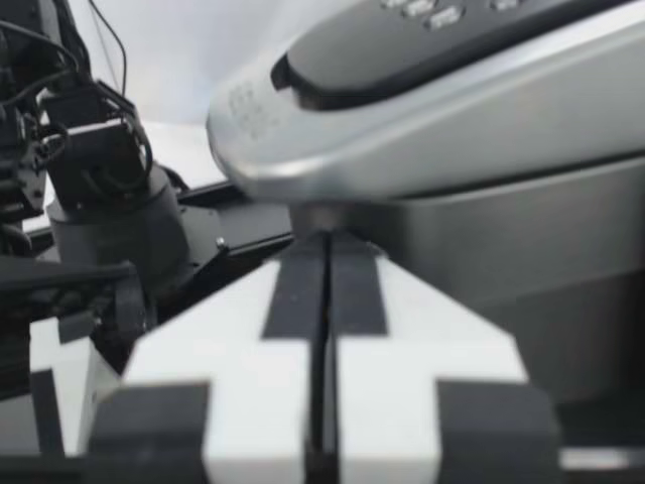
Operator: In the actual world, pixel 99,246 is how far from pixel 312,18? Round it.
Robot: 39 cm
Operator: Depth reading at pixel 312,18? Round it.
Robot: 78 cm
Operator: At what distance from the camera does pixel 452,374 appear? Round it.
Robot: 6 cm
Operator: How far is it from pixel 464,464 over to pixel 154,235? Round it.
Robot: 56 cm
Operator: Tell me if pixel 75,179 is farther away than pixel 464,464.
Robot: yes
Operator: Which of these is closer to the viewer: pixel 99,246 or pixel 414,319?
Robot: pixel 414,319
